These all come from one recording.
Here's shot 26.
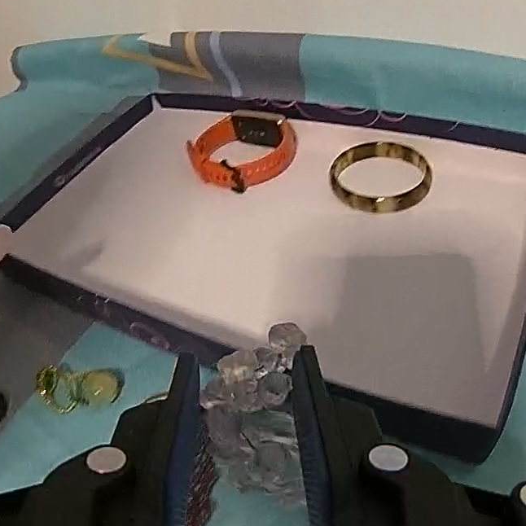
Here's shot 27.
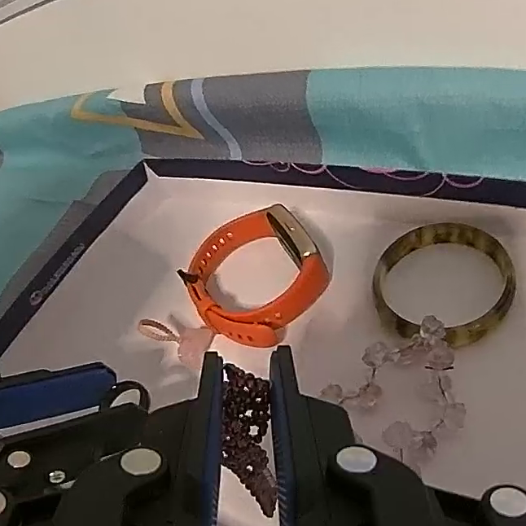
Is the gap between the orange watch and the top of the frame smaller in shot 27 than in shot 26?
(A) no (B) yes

A

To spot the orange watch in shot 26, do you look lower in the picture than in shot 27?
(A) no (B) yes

A

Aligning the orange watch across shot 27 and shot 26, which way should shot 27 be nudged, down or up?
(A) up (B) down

A

